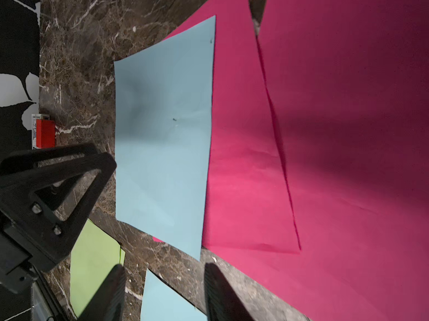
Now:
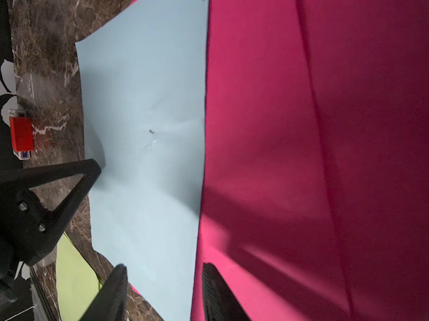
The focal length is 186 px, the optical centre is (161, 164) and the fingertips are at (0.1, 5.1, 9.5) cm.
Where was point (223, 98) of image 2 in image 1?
[222, 95]
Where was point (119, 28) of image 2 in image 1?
[152, 54]
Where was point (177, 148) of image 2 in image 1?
[192, 129]
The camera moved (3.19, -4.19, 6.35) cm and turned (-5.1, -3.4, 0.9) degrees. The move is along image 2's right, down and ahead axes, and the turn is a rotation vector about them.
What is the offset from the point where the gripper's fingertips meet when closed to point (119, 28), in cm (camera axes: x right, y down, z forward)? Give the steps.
In image 1: (152, 54)
Lens distortion: small
With the camera's turn undone = (152, 54) rotated by (5.1, 3.4, -0.9) degrees = (161, 31)
Shift in x = 161 − 119 = 42 px
Pixels from centre = 161 − 161 = 0 px
Depth = (focal length × move right − pixels from centre × move ahead) ÷ shift = (186 × 3.19 − 0 × 6.35) ÷ 42 = (593.34 − 0) ÷ 42 = 593.34 ÷ 42 = 14.1 cm
Right of the camera ≈ -3.2 cm
Down from the camera ≈ -9.7 cm
From the fingertips = (right, down, depth) − fingertips = (-3.2, -9.7, 14.1) − (0.1, 5.1, 9.5) = (-3.3, -14.8, 4.6) cm
Between the fingers? no
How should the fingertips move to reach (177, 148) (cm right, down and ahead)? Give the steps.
In image 1: (192, 129)
Lens distortion: small
With the camera's turn undone = (192, 129) rotated by (5.1, 3.4, -0.9) degrees = (204, 110)
Shift in y = 110 − 148 = -38 px
Pixels from centre = 110 − 164 = -54 px
Depth = (focal length × move down − pixels from centre × move ahead) ÷ shift = (186 × (-4.19) − (-54) × 6.35) ÷ (-38) = (-779.34 − (-342.9)) ÷ (-38) = -436.44 ÷ (-38) = 11.5 cm
Right of the camera = (x − centre x) × depth ÷ focal length = (177 − 161) × 11.5 ÷ 186 = 1.0 cm
Down from the camera = (y − centre y) × depth ÷ focal length = (148 − 164) × 11.5 ÷ 186 = -1.0 cm
From the fingertips = (right, down, depth) − fingertips = (1.0, -1.0, 11.5) − (0.1, 5.1, 9.5) = (0.9, -6.1, 2.0) cm
Between the fingers? no
